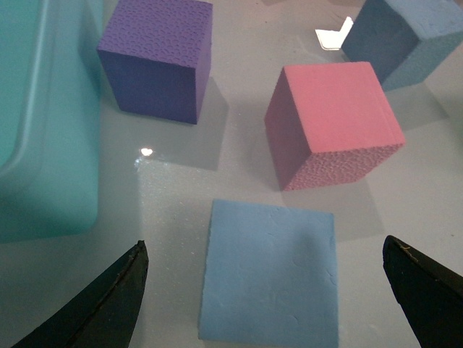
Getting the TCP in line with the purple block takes 0.053 metres to the left and 0.053 metres up.
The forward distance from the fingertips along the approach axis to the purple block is 0.108 metres.
